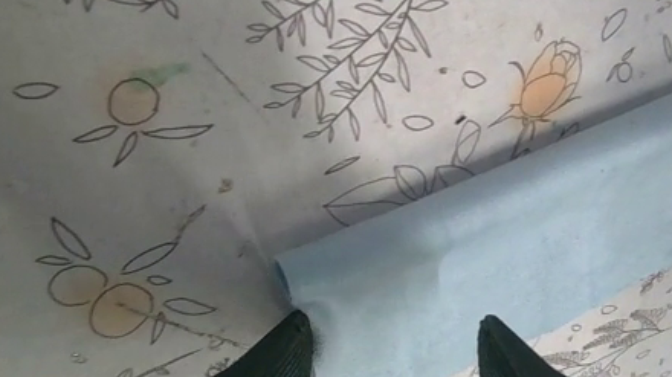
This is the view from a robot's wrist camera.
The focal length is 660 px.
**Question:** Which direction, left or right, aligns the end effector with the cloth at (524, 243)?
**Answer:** right

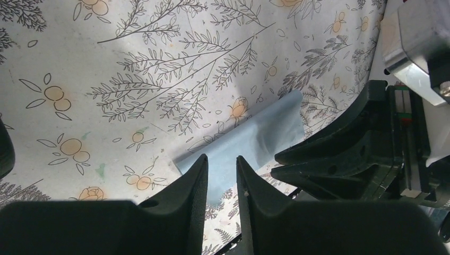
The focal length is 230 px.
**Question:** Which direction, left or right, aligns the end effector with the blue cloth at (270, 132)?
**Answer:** right

